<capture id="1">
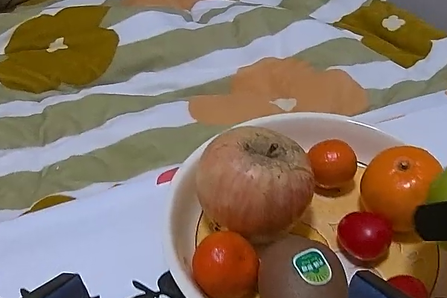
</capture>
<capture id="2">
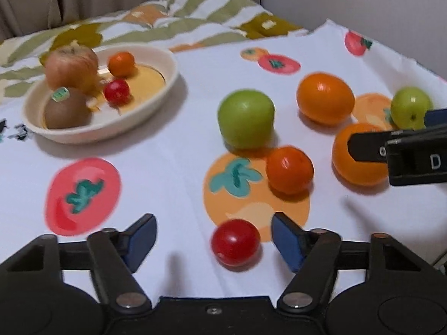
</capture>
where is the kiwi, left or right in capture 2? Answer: left
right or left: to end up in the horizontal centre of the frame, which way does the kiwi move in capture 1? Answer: left
